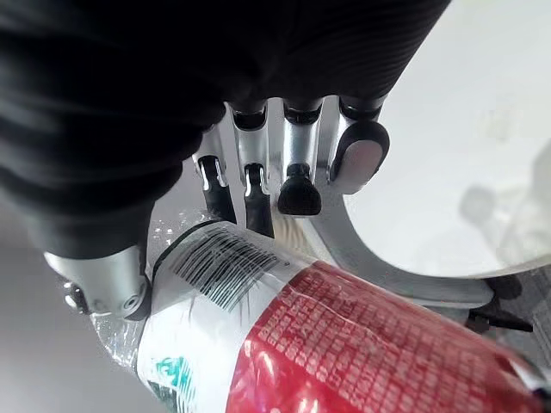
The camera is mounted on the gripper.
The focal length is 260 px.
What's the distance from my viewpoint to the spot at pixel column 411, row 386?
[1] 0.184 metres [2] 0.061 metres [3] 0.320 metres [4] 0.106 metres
2
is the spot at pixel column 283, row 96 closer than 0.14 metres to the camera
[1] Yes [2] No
1
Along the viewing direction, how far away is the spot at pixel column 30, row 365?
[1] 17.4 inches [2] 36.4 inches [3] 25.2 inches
2
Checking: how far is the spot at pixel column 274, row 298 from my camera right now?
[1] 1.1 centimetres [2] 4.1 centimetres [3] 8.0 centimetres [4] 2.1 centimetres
3
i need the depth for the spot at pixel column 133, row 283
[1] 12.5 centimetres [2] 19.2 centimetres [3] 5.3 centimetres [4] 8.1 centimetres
4
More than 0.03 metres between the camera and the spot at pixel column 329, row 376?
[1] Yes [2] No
1
